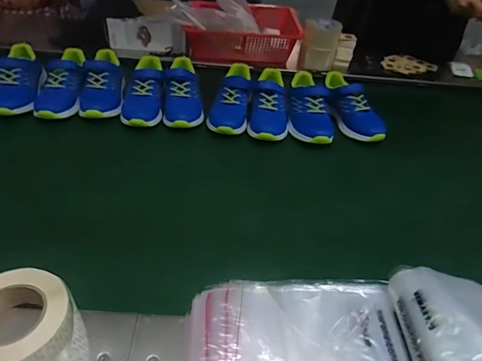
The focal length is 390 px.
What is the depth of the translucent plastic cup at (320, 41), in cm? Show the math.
Edges: (324, 19), (315, 71)
Actual size across the view ≈ 16.0 cm
Size in the image = sqrt((324 - 315)^2 + (71 - 19)^2) = 53 px
Distance from the camera = focal length * actual size / size in the image = 390 * 16.0 / 53 = 117.7 cm
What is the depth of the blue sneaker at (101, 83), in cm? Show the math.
Edges: (108, 48), (98, 118)
Actual size across the view ≈ 17.1 cm
Size in the image = sqrt((108 - 98)^2 + (118 - 48)^2) = 71 px
Distance from the camera = focal length * actual size / size in the image = 390 * 17.1 / 71 = 93.9 cm
